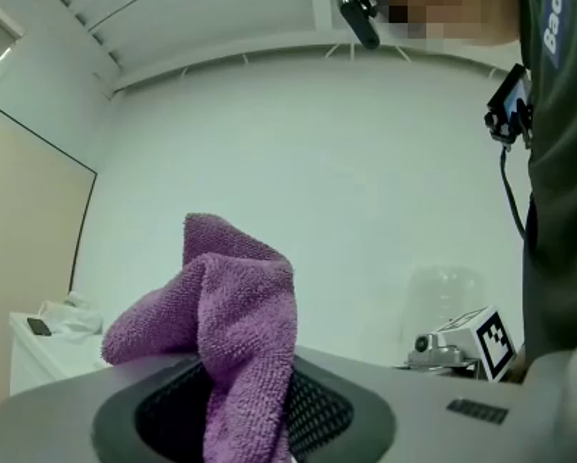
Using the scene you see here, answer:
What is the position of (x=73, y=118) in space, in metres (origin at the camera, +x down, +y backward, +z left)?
(-1.021, -1.170, 1.763)

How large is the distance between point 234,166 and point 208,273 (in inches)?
43.36

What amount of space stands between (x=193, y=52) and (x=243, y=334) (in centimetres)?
195.4

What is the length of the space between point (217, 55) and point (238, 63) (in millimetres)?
183

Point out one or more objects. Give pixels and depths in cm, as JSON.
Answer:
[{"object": "purple cloth", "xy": [241, 335], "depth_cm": 7.1}]

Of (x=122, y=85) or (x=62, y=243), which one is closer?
(x=62, y=243)

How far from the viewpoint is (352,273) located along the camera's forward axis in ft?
2.84

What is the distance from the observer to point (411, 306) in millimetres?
673

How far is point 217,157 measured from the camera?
112.8 cm

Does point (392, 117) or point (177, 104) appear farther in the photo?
point (177, 104)

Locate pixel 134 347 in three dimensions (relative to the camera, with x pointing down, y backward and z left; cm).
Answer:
(4.9, -6.8, 6.2)

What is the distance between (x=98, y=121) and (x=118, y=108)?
0.23 meters

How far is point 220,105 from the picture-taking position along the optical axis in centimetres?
127.1

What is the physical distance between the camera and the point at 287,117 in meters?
1.17

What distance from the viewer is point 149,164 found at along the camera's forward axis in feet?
3.89

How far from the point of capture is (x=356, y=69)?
1.24 m

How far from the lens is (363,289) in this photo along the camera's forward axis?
2.757 ft

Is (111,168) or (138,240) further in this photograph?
(111,168)
